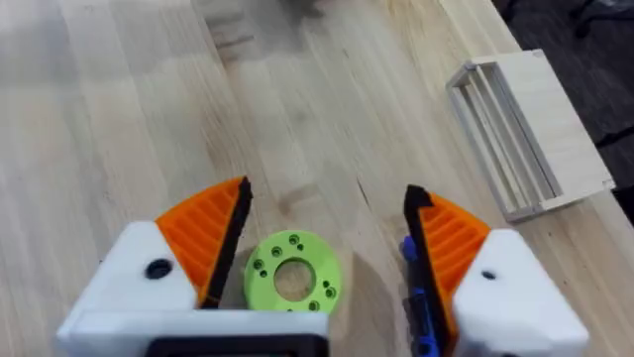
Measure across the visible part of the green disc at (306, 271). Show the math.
True size ≈ 8.4 cm
Endpoints: (246, 268), (340, 273)
Apparent size = √((340 − 246)² + (273 − 268)²) = 94 px
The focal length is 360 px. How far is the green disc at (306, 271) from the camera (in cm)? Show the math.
Depth = focal length × true size / apparent size = 360 × 8.4 / 94 = 32.2 cm
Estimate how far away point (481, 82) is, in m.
0.419
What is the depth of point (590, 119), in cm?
171.4
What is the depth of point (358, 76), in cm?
43.5
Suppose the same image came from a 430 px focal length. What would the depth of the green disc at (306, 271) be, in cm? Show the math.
Depth = focal length × true size / apparent size = 430 × 8.4 / 94 = 38.4 cm
